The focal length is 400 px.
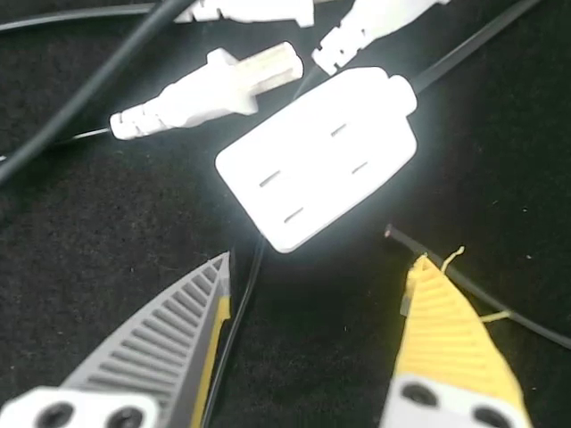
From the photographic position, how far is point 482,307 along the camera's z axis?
0.142 m

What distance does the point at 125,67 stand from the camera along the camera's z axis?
0.364 feet

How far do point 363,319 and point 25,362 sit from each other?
4.53 inches

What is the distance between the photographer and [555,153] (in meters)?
0.131

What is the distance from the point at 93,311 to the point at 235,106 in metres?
0.083

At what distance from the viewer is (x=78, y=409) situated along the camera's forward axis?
6.6 centimetres

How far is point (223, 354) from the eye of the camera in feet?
0.460

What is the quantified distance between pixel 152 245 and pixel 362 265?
0.226 ft

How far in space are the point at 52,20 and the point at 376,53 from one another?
9.1 centimetres

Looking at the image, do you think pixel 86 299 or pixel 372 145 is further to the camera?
pixel 86 299

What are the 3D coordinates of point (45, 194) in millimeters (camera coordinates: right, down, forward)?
(-69, -4, 123)

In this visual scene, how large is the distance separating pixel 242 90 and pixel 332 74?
0.095 ft

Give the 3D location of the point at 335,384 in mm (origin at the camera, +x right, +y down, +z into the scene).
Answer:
(22, 63, 146)

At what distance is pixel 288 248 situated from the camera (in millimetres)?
108

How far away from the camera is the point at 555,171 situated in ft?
0.433

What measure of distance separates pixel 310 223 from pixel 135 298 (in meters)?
0.066

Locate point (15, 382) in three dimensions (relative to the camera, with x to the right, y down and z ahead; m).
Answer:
(-0.088, 0.059, 0.138)

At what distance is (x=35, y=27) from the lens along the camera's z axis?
0.112 m

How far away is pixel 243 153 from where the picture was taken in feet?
0.330

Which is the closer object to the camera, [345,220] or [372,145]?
[372,145]
